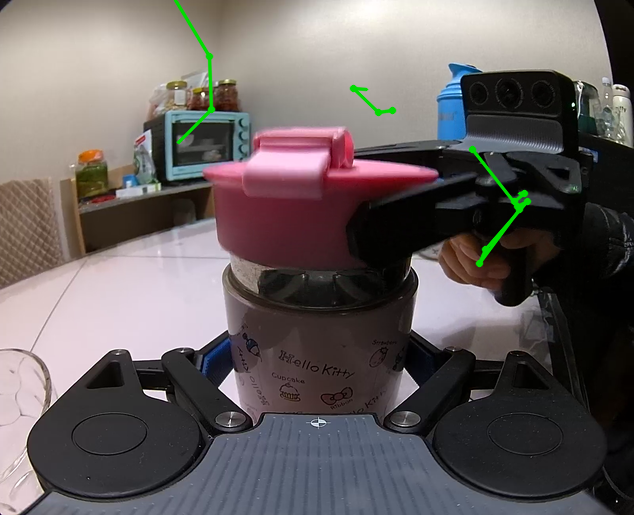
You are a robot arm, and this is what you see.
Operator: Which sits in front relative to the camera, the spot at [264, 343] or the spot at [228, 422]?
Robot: the spot at [228, 422]
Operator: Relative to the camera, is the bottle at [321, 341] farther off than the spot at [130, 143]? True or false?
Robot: false
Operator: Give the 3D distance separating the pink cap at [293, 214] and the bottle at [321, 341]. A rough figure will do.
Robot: 4 centimetres
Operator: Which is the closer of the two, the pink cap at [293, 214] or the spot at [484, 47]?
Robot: the pink cap at [293, 214]
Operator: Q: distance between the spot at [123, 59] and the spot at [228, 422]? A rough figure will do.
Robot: 148 centimetres
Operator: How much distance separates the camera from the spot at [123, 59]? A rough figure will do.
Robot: 86 centimetres
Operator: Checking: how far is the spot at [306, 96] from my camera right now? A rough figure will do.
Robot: 107 centimetres
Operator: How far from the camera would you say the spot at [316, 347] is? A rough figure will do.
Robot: 9 centimetres
